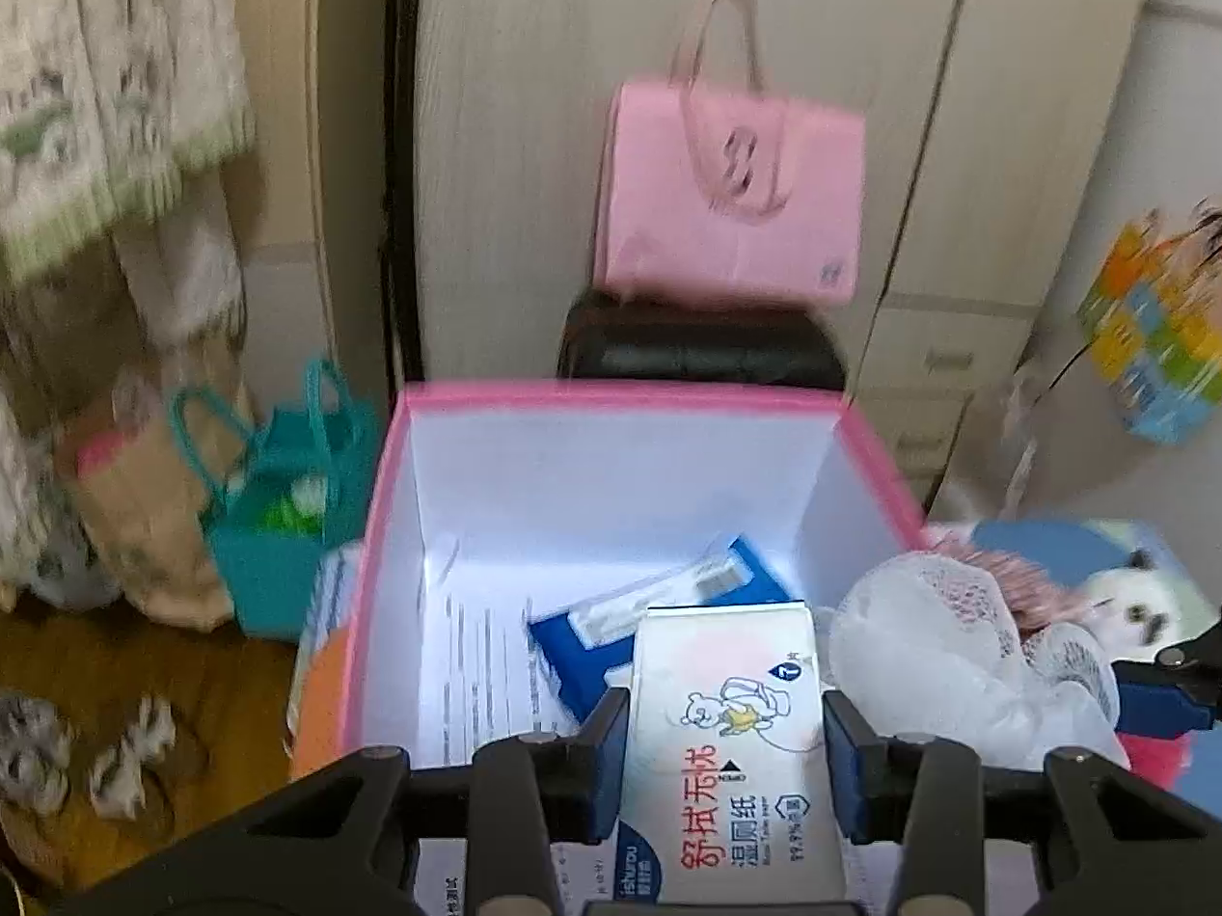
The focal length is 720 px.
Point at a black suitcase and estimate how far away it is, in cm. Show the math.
Location: (703, 339)
Opposite edges: (563, 333), (834, 347)
Size in the image = sqrt((834 - 563)^2 + (347 - 333)^2) = 271 px
Real size: about 34.4 cm
Distance from the camera = focal length * real size / size in the image = 720 * 34.4 / 271 = 91.4 cm
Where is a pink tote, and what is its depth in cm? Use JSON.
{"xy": [732, 204], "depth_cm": 79.7}
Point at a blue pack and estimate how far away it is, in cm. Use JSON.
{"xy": [616, 609], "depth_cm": 33.4}
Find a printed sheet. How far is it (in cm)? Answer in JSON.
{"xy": [481, 677], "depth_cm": 31.3}
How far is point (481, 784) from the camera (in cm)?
8.9
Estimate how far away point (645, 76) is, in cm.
75.9
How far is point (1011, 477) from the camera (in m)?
1.226
